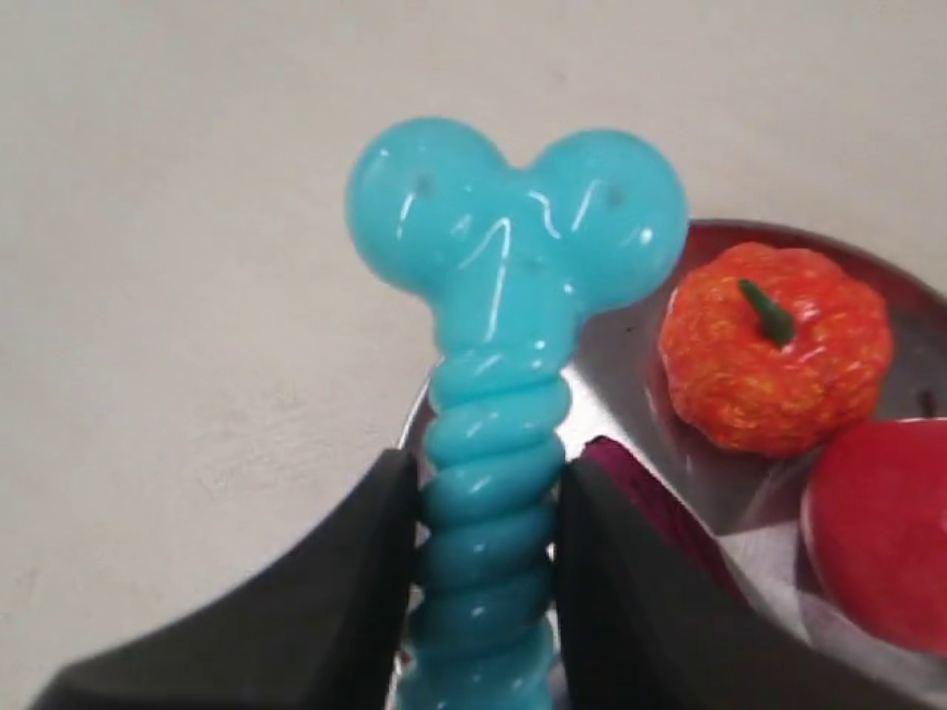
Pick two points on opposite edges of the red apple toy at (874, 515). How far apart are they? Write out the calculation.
Physical size ≈ 6.7 cm
Edges: (874, 422), (874, 633)
Apparent size = 633 − 422 = 211 px
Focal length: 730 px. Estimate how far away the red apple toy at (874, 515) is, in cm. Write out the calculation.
Distance = focal length × physical size ÷ apparent size = 730 × 6.7 ÷ 211 = 23.2 cm
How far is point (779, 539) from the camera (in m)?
0.282
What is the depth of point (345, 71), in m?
0.378
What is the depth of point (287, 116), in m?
0.373
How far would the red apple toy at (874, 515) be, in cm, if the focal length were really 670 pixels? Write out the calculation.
Distance = focal length × physical size ÷ apparent size = 670 × 6.7 ÷ 211 = 21.3 cm
